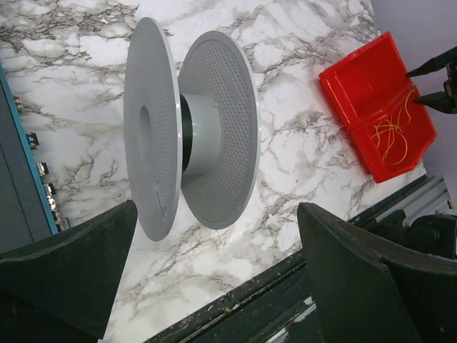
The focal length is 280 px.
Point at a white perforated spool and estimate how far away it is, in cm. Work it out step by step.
Location: (215, 71)
Edge pixels: (217, 31), (222, 228)
Span in the image = √((222 − 217)² + (228 − 31)²) = 197 px
Physical span ≈ 18.1 cm
Distance = focal length × physical span ÷ span in the image = 280 × 18.1 ÷ 197 = 25.7 cm
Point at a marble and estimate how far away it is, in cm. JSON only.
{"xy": [64, 48], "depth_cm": 33.5}
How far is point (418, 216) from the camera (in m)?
0.646
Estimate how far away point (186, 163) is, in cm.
25.7
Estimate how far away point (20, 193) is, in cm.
25.9
